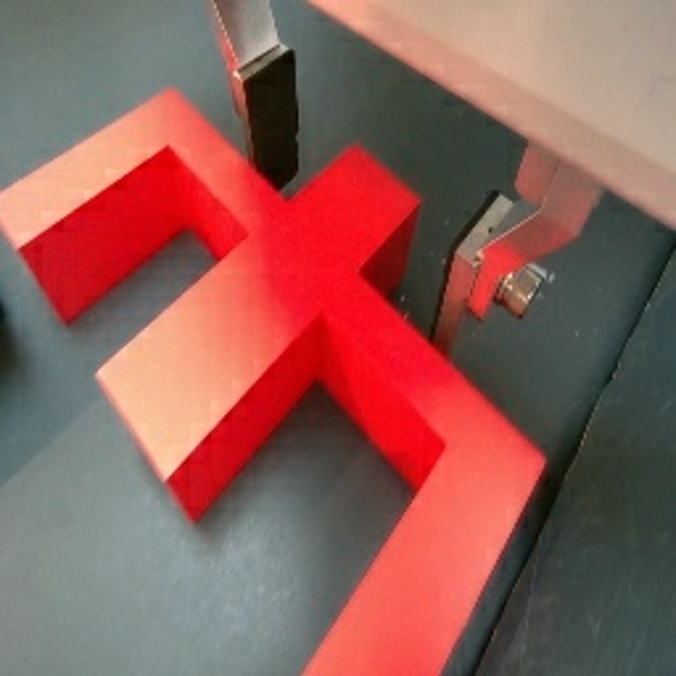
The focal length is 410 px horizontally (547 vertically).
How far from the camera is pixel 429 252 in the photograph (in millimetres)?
168

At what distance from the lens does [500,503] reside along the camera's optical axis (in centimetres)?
9.7

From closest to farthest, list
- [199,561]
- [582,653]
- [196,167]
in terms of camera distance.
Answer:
[582,653]
[199,561]
[196,167]

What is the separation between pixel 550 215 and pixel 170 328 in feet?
0.32

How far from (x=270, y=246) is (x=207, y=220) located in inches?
1.45

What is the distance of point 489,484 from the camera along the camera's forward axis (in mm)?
98

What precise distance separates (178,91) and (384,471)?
0.556ft

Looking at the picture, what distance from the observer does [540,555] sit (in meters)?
0.11

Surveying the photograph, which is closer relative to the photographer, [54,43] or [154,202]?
[154,202]

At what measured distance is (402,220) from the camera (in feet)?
0.44

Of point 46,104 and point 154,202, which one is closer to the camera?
point 154,202

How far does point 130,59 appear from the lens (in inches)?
8.24

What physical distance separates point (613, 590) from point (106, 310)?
6.47 inches

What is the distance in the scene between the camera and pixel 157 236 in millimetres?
156

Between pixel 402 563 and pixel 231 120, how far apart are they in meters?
0.17

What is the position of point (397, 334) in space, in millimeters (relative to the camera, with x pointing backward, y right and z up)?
(-114, 18, 1)

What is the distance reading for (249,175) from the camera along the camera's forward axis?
0.14 m

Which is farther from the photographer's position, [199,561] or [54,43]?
[54,43]

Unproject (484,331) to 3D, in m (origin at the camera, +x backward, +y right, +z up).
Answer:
(-0.154, 0.058, 0.002)

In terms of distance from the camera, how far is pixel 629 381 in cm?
13.3

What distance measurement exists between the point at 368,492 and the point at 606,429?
0.07 m

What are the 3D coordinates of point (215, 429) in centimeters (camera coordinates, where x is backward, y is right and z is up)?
(-10.1, -2.8, -1.7)

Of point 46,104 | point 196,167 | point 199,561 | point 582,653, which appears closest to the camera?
point 582,653
